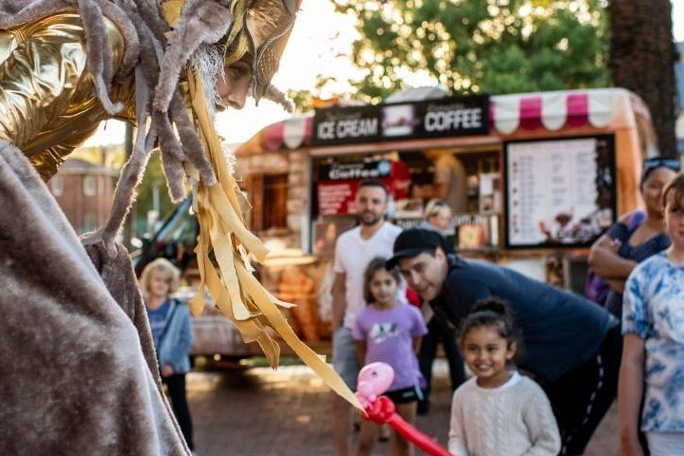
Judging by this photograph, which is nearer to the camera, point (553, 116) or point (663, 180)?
point (663, 180)

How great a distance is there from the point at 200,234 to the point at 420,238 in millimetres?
2749

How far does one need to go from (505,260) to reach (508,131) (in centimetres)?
127

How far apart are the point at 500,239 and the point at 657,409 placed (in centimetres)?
589

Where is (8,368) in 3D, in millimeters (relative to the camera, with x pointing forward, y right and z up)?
(1529, -531, -222)

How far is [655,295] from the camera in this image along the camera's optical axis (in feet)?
12.8

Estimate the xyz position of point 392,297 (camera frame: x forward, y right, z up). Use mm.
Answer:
(6292, 331, -455)

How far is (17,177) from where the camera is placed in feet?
5.11

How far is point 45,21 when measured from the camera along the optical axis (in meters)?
1.90

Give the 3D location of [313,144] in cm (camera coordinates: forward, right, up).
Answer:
(1035, -31, 90)

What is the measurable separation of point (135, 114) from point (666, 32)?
9.67 meters

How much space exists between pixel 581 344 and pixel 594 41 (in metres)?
22.1

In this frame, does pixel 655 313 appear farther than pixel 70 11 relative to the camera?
Yes

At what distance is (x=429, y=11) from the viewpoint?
25.2 meters

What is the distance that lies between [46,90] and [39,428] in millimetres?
620

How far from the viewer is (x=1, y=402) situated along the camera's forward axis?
1530 mm

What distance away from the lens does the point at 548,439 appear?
13.7 feet

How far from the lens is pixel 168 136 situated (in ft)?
6.51

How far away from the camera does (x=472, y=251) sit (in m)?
9.70

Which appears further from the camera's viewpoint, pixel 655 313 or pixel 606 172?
pixel 606 172

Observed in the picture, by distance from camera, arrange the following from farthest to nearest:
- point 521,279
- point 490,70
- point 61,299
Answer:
point 490,70 > point 521,279 > point 61,299

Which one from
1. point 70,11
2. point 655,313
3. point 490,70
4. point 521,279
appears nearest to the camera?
point 70,11

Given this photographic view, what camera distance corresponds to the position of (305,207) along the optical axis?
410 inches
